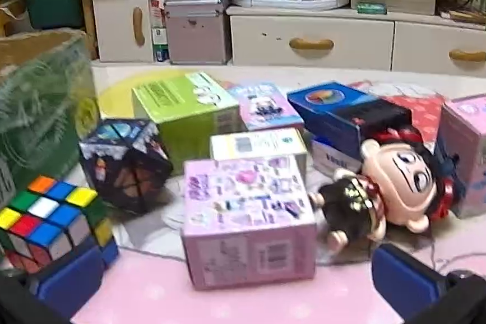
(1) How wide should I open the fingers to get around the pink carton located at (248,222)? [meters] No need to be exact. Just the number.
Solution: 0.06
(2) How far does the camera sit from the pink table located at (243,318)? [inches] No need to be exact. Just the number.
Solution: 8
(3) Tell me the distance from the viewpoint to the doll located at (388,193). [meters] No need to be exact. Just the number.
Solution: 0.22
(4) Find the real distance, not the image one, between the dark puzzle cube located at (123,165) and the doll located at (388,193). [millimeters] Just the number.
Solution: 156
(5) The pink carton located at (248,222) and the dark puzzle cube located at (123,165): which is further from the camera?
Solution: dark puzzle cube
